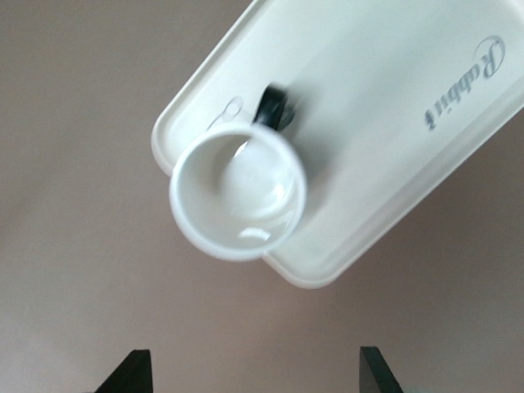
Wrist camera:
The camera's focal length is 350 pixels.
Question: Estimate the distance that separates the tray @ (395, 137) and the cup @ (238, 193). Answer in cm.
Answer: approx 15.1 cm

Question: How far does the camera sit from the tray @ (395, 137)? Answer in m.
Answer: 0.315 m.

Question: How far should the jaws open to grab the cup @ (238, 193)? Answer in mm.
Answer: Roughly 108 mm.

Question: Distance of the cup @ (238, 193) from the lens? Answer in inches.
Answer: Estimated at 12.8 in.

